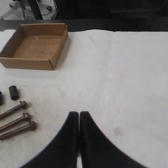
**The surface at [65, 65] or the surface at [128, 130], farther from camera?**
the surface at [65, 65]

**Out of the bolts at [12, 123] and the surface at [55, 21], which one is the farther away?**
the surface at [55, 21]

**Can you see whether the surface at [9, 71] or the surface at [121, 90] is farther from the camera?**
the surface at [9, 71]

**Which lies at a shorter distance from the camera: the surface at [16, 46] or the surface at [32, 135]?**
the surface at [32, 135]

